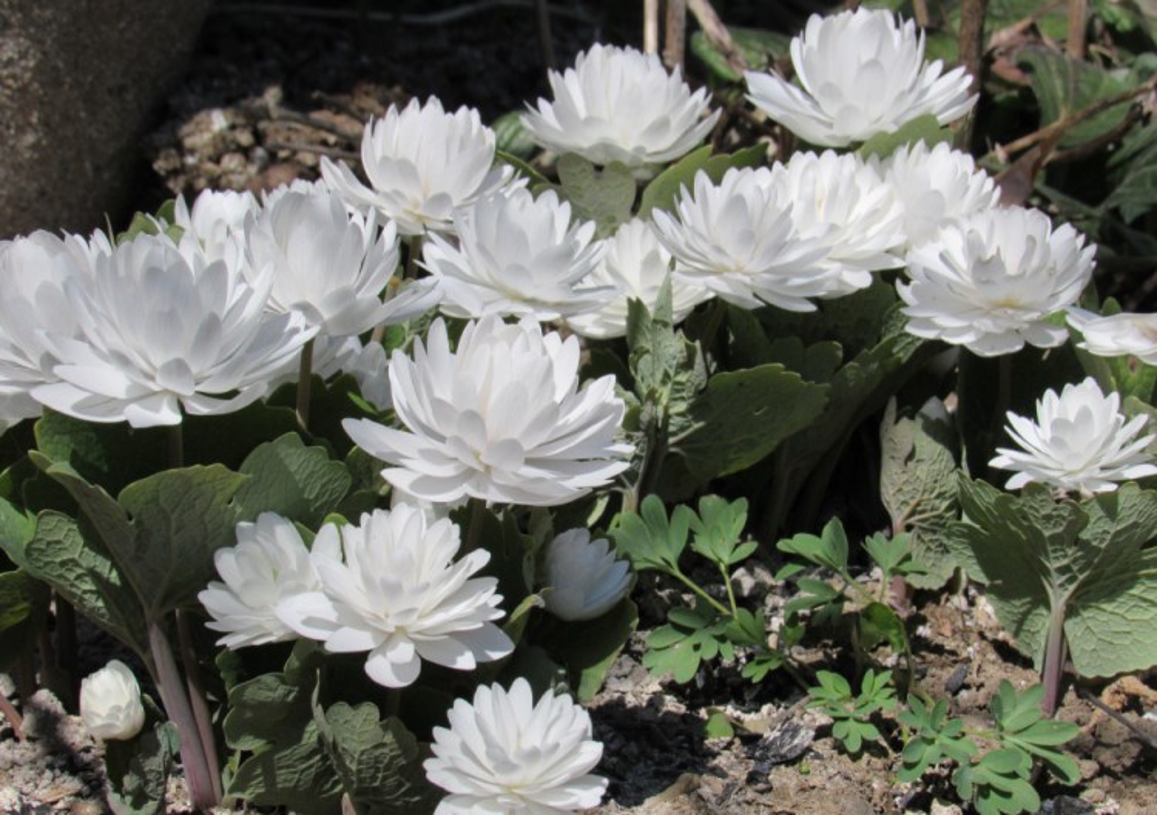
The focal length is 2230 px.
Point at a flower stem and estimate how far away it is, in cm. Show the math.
Position in the image: (199, 701)
Edges: (179, 610), (219, 798)
Span in pixels = √((219 − 179)² + (798 − 610)²) = 192 px
Real span ≈ 4.0 cm
Distance from the camera = focal length × real span / span in pixels = 2230 × 4.0 / 192 = 46.5 cm
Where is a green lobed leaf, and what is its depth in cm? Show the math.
Position in the image: (920, 486)
Edges: (893, 400), (932, 587)
Span in pixels = √((932 − 893)² + (587 − 400)²) = 191 px
Real span ≈ 4.6 cm
Distance from the camera = focal length × real span / span in pixels = 2230 × 4.6 / 191 = 53.7 cm
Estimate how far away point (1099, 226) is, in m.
0.673
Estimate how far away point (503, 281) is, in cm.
46.6
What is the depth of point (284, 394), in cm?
47.8
